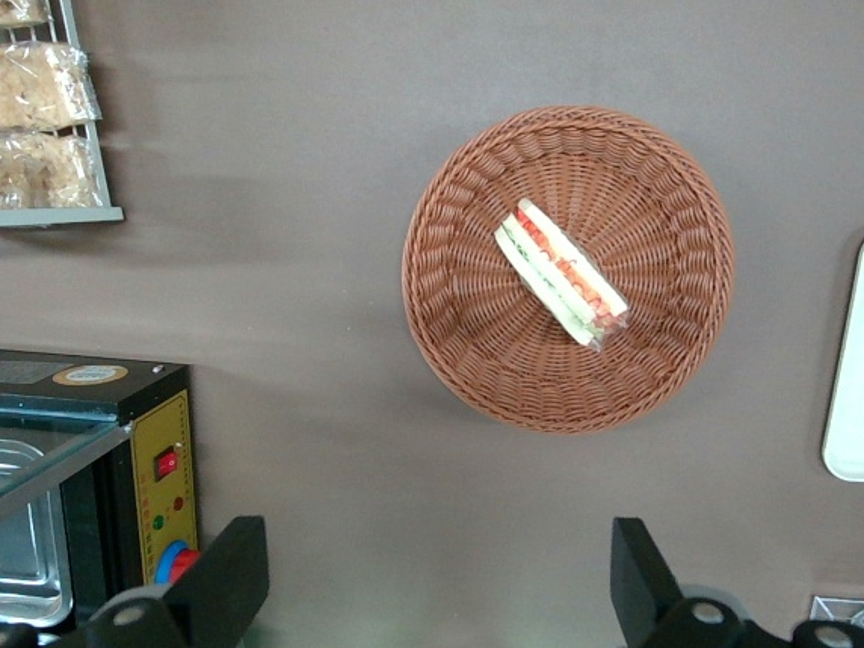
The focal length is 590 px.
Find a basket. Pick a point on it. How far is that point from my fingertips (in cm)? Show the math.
Where the fingertips would meet: pixel (444, 526), depth ≈ 16.3 cm
Basket: pixel (606, 172), depth ≈ 53.8 cm
Forward = object depth - fingertip depth = 53.8 - 16.3 = 37.5 cm
Right of the fingertips ≈ 12.1 cm
Down from the fingertips ≈ -20.5 cm
Straight-line distance = √(forward² + right² + down²) = √(37.5² + 12.1² + (-20.5)²) = 44.4 cm
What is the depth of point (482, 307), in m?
0.578
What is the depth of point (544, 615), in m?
0.671
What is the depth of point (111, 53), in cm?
54.7
